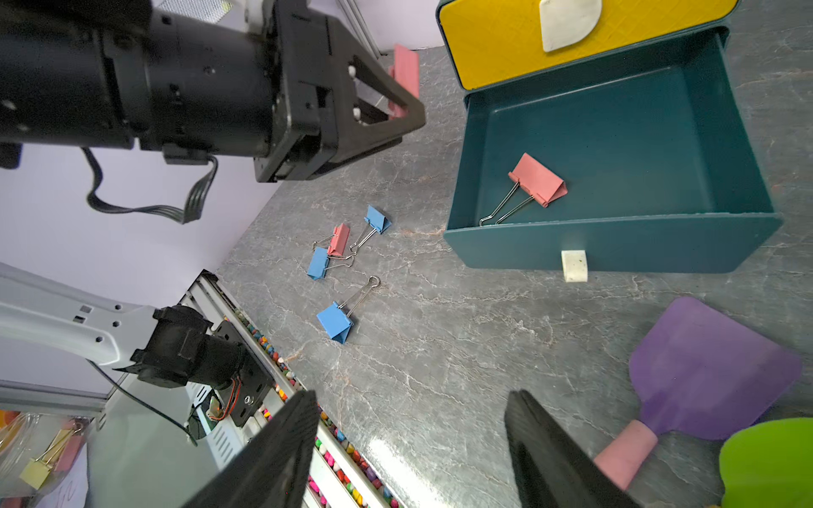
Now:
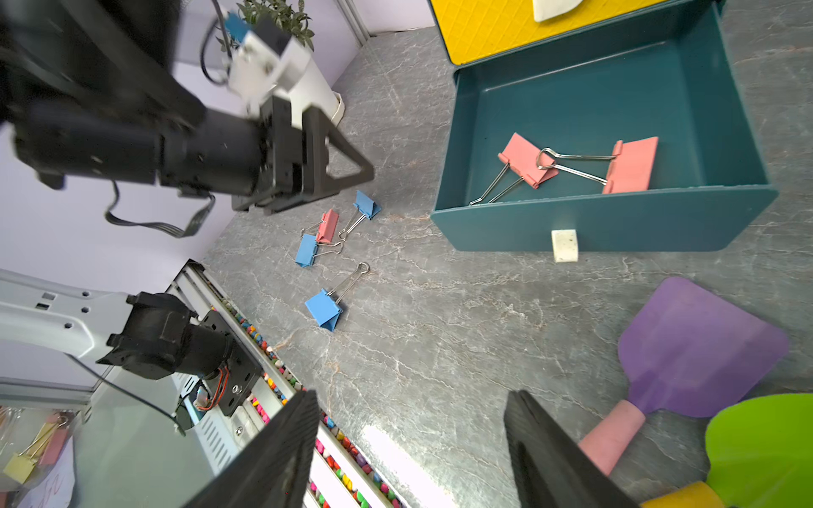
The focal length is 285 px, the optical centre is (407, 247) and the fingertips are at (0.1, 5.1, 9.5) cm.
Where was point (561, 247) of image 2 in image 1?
[571, 267]
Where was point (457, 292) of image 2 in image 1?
[467, 308]
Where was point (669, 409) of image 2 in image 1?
[682, 431]
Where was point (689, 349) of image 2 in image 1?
[701, 369]
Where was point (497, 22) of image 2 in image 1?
[507, 51]
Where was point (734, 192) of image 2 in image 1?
[740, 220]
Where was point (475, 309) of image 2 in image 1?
[485, 324]
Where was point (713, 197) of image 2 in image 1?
[719, 223]
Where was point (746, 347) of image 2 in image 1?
[758, 369]
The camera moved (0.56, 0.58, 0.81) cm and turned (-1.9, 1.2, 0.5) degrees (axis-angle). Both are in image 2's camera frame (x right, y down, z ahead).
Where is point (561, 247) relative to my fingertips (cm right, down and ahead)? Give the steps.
Match in image 1: (571, 267)
Lens distortion: small
Corrected for the turn = (571, 267) rotated by (1.9, -1.2, -0.5) degrees = (563, 256)
Disparity in y = 256 - 247 = 9 px, too small to triangulate
Depth ~ 19.7 cm
Right of the camera = (x - centre x) * depth / focal length = (561 - 407) * 19.7 / 285 = 10.6 cm
Down from the camera = (y - centre y) * depth / focal length = (247 - 247) * 19.7 / 285 = 0.0 cm
From the fingertips = (right, down, depth) - fingertips = (10.6, 0.0, 19.7) - (0.1, 5.1, 9.5) = (10.5, -5.1, 10.2) cm
Between the fingers? no
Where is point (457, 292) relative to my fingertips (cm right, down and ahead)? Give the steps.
Match in image 1: (467, 308)
Lens distortion: small
Corrected for the turn = (467, 308) rotated by (1.9, -1.2, -0.5) degrees = (461, 297)
Disparity in y = 297 - 292 = 5 px, too small to triangulate
Depth ~ 32.9 cm
Right of the camera ~ 5.7 cm
Down from the camera ~ 4.9 cm
From the fingertips = (right, down, depth) - fingertips = (5.7, 4.9, 32.9) - (0.1, 5.1, 9.5) = (5.6, -0.2, 23.4) cm
Between the fingers? no
